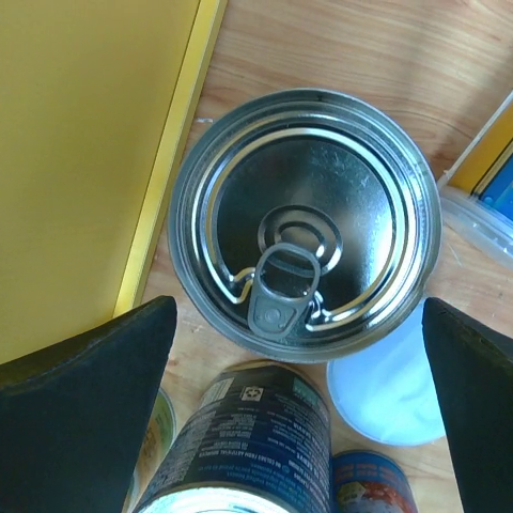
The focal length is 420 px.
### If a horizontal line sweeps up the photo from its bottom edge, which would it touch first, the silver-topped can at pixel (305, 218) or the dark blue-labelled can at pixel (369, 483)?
the dark blue-labelled can

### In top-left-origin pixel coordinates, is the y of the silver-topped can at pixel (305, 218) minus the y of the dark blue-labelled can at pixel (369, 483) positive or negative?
negative

